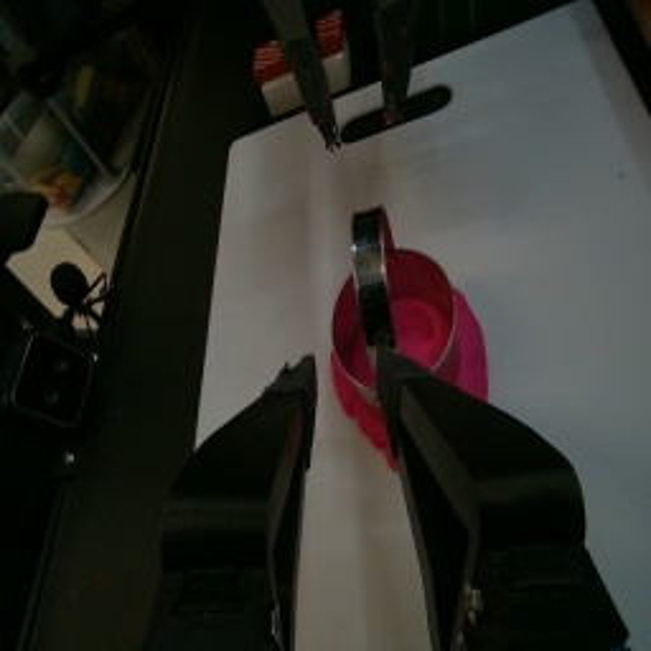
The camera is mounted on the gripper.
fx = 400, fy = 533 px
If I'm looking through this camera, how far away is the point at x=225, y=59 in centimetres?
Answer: 41.6
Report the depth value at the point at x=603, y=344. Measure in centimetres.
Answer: 18.6
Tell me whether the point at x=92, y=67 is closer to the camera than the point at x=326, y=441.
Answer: No
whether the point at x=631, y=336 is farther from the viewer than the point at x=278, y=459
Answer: Yes
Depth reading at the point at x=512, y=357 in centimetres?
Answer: 19.9
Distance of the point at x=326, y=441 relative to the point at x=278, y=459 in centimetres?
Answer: 14.0
